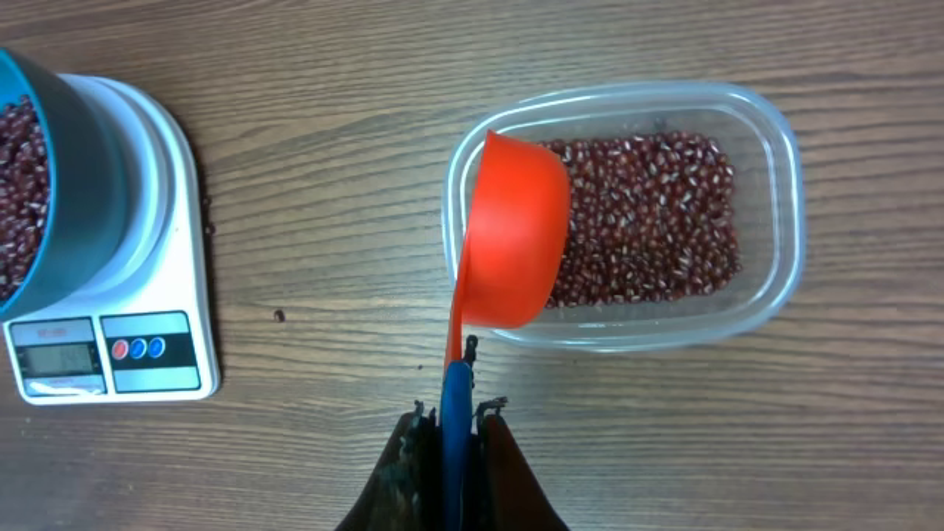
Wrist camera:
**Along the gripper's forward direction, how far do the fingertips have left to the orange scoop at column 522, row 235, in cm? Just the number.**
4.8

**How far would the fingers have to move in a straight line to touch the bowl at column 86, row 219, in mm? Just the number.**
267

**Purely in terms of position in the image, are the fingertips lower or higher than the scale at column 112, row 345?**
lower

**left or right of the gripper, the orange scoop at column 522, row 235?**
right

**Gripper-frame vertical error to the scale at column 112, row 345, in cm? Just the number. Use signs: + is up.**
-11.5

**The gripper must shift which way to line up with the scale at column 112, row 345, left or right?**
left

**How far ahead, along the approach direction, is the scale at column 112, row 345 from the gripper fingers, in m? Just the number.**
0.199

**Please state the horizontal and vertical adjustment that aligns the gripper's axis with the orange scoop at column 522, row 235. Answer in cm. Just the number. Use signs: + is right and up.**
(1.5, 2.4)

